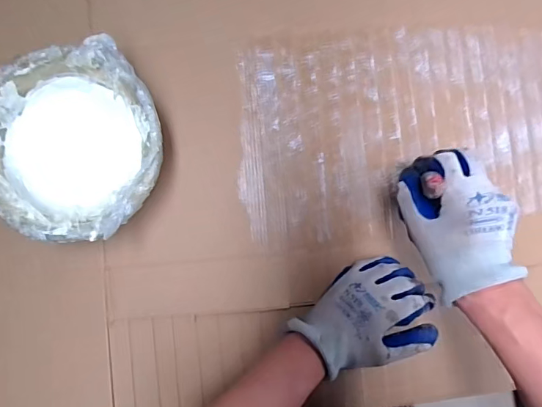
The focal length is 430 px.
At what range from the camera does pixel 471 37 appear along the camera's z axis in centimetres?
57.7

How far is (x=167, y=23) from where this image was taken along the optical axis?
1.639ft

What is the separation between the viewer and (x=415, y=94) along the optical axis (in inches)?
21.43

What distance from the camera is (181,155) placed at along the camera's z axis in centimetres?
48.0

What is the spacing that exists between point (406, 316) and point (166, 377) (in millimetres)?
273

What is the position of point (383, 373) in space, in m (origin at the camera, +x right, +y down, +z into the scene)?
(0.135, 0.209, 0.528)

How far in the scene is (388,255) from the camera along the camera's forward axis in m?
0.52

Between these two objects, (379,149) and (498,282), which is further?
(379,149)

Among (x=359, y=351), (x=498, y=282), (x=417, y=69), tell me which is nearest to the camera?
(x=498, y=282)

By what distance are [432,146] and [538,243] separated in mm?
196

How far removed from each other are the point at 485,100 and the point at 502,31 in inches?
3.65

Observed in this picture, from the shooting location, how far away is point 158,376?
18.60 inches

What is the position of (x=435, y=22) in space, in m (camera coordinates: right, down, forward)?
(0.202, -0.225, 0.563)

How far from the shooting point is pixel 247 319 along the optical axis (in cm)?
49.3

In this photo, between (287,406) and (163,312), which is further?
(163,312)

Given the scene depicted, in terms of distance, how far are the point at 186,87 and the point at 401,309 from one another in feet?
1.11

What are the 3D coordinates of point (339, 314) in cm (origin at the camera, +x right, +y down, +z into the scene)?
(6.9, 11.7, 44.8)

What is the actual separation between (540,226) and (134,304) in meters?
0.52

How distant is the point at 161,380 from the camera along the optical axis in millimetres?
473

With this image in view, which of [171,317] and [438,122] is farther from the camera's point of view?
[438,122]

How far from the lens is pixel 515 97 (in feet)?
1.90

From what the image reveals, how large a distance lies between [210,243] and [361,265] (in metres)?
0.17

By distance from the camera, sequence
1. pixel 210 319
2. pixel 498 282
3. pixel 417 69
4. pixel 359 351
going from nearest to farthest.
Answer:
pixel 498 282 < pixel 359 351 < pixel 210 319 < pixel 417 69
